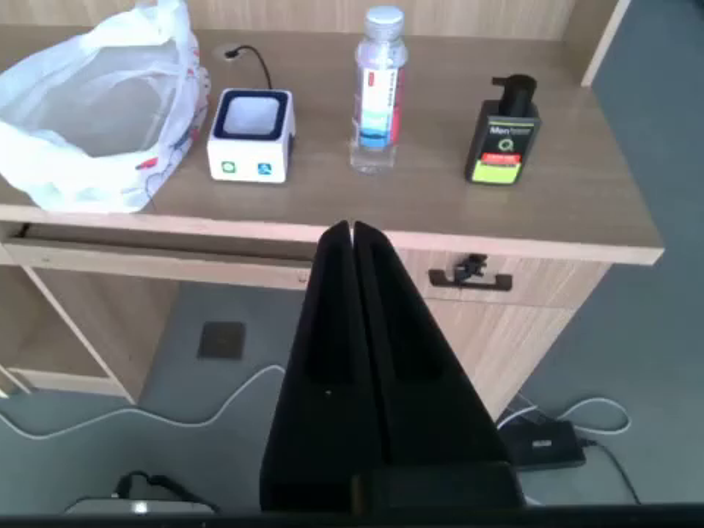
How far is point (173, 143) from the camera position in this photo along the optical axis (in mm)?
508

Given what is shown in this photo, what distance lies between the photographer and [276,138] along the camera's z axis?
1.624 ft

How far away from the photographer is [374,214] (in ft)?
1.638

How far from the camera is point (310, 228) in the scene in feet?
1.576

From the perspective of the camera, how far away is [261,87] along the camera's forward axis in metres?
0.618
